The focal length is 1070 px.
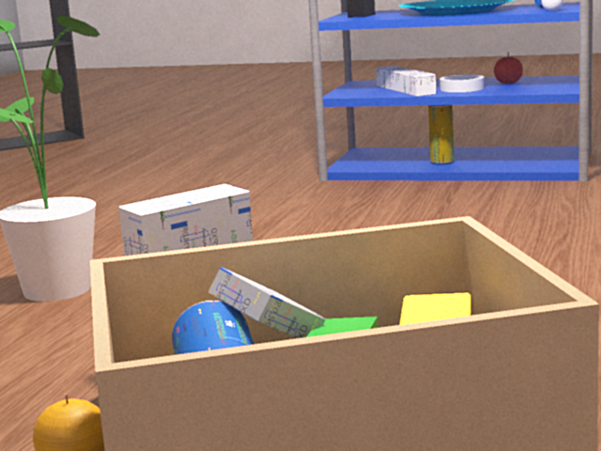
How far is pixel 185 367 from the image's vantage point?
80.5 centimetres

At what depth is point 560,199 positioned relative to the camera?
2.065 m

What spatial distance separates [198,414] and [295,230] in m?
1.162

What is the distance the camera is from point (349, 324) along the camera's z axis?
39.86 inches

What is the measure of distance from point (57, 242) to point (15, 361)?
253 mm

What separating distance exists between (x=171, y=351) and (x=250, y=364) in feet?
1.004

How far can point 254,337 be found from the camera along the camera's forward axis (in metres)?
1.119

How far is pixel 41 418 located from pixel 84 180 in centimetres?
146.7

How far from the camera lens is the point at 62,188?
8.027 feet

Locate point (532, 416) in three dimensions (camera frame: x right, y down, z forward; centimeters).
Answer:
(19.0, 15.6, 87.6)

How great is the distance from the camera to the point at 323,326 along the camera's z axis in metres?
1.015

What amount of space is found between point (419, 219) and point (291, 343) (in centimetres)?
119.5

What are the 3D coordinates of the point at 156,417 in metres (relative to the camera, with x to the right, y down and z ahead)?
(-0.109, 0.145, 0.810)

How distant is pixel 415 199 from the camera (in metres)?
2.137

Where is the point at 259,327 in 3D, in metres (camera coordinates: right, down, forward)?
(-0.042, 0.106, 1.118)

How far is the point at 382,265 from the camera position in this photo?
1.128m

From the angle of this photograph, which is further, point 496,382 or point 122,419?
point 496,382

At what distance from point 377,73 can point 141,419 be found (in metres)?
1.717

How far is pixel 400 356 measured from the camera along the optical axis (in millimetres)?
839
